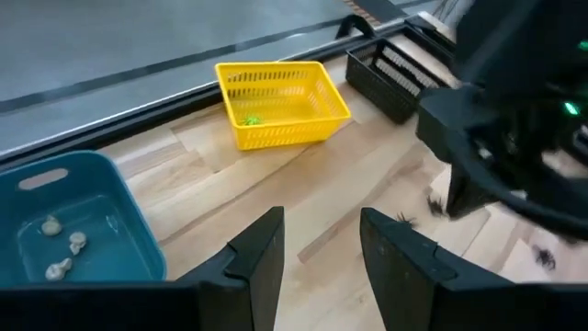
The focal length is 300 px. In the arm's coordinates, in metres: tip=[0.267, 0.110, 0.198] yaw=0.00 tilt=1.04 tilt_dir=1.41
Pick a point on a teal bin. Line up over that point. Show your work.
Teal bin: pixel (74, 221)
Where the gripper would land: (250, 327)
Gap right in the picture ≈ -0.174 m
Gap up in the picture ≈ 0.081 m
Picture right, in the arm's axes = (cos(yaw), sin(yaw)) = (cos(0.00), sin(0.00)) = (1.000, 0.000)
Picture up, in the arm's axes = (-sin(yaw), cos(yaw)) = (0.000, 1.000)
Move = gap right × picture right + gap up × picture up = -0.174 × (1.000, 0.000) + 0.081 × (0.000, 1.000) = (-0.174, 0.081) m
New position = tip + move = (0.267, 0.110) + (-0.174, 0.081) = (0.093, 0.191) m
Length of the move = √((-0.174)² + 0.081²) = 0.192 m
Lined up already (within 0.02 m)? 0.192 ≥ 0.02, so no
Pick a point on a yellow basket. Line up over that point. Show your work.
Yellow basket: pixel (279, 101)
Where the gripper would land: (250, 327)
Gap right in the picture ≈ 0.013 m
Gap up in the picture ≈ 0.298 m
Picture right, in the arm's axes = (cos(yaw), sin(yaw)) = (cos(0.00), sin(0.00)) = (1.000, 0.000)
Picture up, in the arm's axes = (-sin(yaw), cos(yaw)) = (0.000, 1.000)
Move = gap right × picture right + gap up × picture up = 0.013 × (1.000, 0.000) + 0.298 × (0.000, 1.000) = (0.013, 0.298) m
New position = tip + move = (0.267, 0.110) + (0.013, 0.298) = (0.280, 0.408) m
Length of the move = √(0.013² + 0.298²) = 0.298 m
Lined up already (within 0.02 m)? 0.298 ≥ 0.02, so no
